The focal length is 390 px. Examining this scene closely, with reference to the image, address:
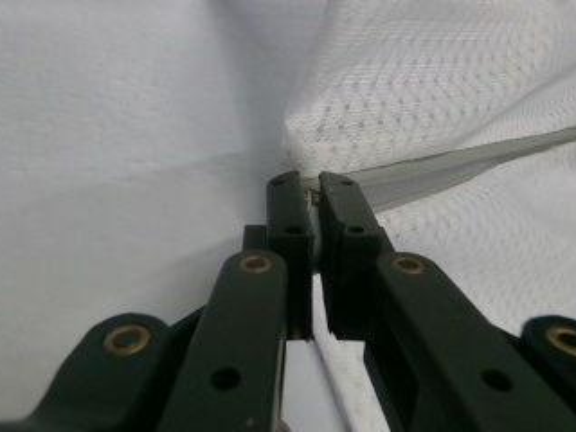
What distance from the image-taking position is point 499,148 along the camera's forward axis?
20.4 cm

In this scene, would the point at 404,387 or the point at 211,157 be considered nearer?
the point at 404,387

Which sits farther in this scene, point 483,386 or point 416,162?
point 416,162

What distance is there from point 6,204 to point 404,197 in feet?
0.448

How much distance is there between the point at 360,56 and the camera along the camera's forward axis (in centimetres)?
14.5

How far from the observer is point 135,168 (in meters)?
0.114

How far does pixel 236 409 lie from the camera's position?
47 mm

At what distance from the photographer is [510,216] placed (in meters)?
0.204

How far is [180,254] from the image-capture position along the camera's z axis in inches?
4.58

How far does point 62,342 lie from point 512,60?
0.226 m

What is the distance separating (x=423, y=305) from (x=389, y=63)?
0.118m

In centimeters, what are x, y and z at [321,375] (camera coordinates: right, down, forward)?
(1.1, 5.4, 13.3)

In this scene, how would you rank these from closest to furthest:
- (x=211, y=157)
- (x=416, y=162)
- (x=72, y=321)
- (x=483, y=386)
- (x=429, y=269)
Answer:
(x=483, y=386) < (x=429, y=269) < (x=72, y=321) < (x=211, y=157) < (x=416, y=162)

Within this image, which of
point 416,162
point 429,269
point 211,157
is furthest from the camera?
point 416,162

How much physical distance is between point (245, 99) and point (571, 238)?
0.737 feet

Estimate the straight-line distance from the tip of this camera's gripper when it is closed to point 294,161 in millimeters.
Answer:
25

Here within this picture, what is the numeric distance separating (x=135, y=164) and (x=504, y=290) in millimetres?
178

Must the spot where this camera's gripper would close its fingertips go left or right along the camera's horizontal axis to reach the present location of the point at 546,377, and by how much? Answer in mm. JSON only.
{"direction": "right", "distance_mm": 34}

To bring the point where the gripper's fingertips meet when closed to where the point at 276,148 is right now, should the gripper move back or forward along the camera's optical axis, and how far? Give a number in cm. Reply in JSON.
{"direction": "forward", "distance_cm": 3.8}

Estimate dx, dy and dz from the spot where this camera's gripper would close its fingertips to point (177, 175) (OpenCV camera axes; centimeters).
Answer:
(-3.8, -0.8, 1.3)

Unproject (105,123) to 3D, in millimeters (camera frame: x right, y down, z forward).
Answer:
(-53, -27, 112)

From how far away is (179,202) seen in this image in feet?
0.390

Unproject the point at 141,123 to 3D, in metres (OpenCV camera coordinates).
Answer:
(-0.045, -0.028, 0.119)

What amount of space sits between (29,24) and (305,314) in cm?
10.9

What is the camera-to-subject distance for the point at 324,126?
0.132m

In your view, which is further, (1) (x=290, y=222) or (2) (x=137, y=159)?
(2) (x=137, y=159)

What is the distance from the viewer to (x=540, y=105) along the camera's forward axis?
8.89 inches
